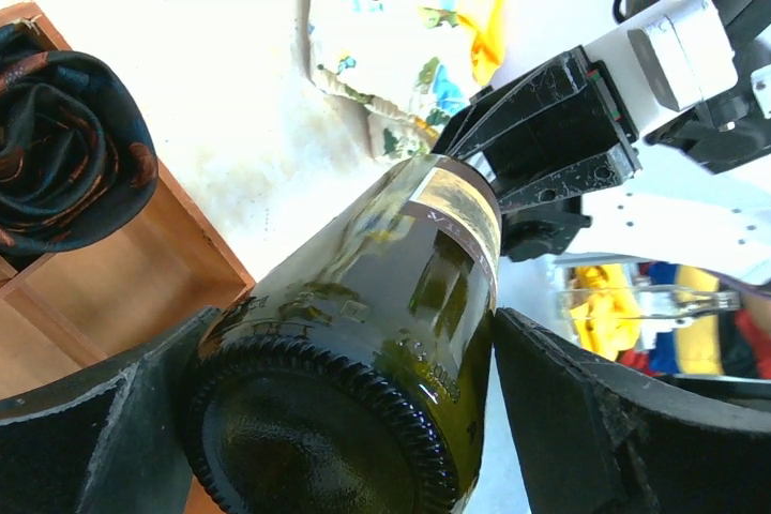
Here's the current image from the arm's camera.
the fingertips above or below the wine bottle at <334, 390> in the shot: above
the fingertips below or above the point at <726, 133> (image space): below
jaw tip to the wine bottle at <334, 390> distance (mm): 63
